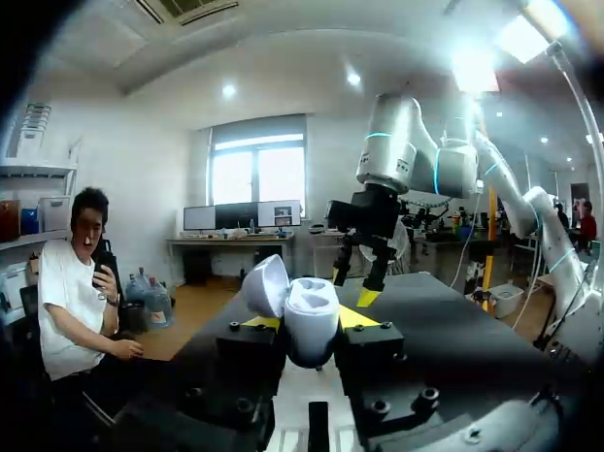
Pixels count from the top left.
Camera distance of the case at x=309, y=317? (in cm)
The depth is 8.8 centimetres.
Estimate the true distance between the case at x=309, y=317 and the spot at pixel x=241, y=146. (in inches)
Close to 133.7 inches.
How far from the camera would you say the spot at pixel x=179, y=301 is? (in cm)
Somewhere near 206.5 centimetres.
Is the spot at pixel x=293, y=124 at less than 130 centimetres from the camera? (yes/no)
No
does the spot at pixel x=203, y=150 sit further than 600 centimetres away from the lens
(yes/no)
No
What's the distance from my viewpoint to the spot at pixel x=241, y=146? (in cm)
Estimated at 305.1 centimetres.
